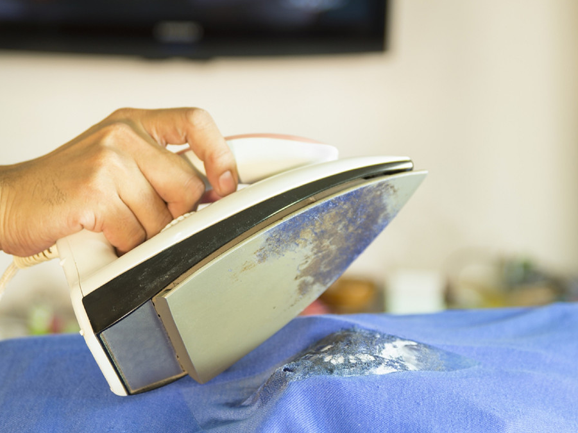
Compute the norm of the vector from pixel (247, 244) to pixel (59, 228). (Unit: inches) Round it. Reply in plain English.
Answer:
Estimated: 6 inches.
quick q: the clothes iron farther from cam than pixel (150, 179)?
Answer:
No
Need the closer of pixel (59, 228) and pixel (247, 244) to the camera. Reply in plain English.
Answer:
Pixel (247, 244), I think.
